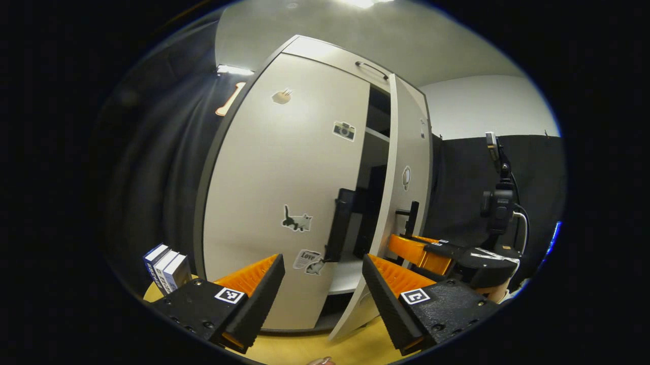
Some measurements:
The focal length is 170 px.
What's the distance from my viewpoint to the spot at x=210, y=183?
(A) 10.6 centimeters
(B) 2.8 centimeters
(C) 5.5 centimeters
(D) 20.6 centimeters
D
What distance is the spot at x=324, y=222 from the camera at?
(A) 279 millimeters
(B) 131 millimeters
A
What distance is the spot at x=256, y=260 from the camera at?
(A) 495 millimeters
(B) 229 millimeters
B
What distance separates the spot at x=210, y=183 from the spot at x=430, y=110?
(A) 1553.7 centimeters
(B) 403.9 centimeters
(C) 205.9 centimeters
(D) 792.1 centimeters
C
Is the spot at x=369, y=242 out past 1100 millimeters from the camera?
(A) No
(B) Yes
A
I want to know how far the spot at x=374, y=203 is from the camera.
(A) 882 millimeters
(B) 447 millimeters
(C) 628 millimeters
C
